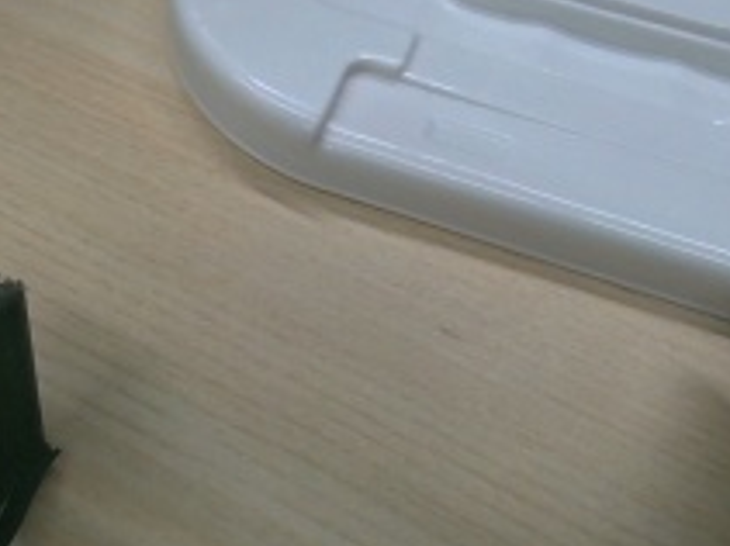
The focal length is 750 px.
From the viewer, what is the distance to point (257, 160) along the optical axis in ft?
0.370

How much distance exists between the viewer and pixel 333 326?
0.104 meters

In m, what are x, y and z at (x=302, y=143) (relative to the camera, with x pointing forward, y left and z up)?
(0.106, 0.009, 0.018)

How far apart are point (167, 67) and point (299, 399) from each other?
0.061 meters

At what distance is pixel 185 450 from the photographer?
9.5cm

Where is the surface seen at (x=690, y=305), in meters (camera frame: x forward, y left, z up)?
(0.106, -0.045, -0.005)

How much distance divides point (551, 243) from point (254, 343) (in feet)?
0.142

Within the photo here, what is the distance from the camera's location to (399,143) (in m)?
0.105

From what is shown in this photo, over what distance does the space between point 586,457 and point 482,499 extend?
0.048ft

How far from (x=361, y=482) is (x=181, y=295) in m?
0.036

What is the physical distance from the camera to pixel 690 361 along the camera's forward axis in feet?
0.338

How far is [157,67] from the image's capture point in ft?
0.403

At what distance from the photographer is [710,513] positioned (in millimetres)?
94

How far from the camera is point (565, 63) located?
11.9 cm

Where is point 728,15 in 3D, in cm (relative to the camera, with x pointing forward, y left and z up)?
(11.6, -5.6, 4.0)

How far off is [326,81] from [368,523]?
6.0 centimetres

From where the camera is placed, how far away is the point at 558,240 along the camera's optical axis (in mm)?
105

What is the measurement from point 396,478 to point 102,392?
0.131 feet
